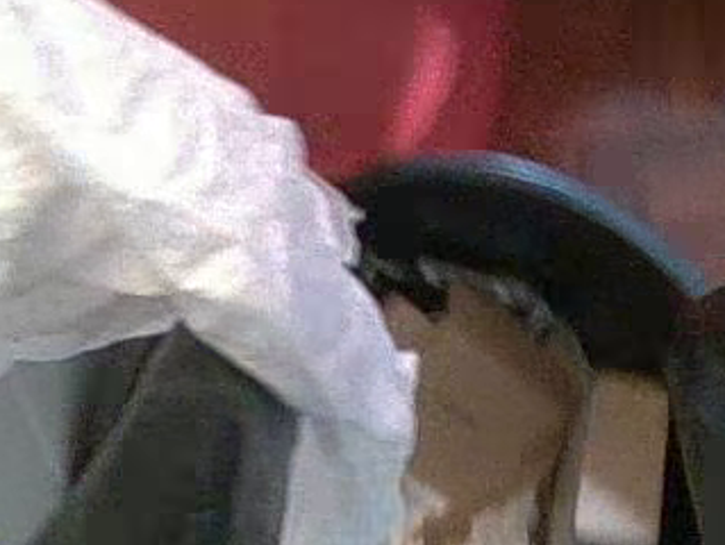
The black bin at <505, 216> is at a depth of 18 inches.
Judging by eye, the point at <219, 273> is 3 inches from the camera.
The range from the camera to the point at <426, 250> is 20 inches.
The extra depth of the point at <494, 450> over the point at <523, 200> is 3 inches.
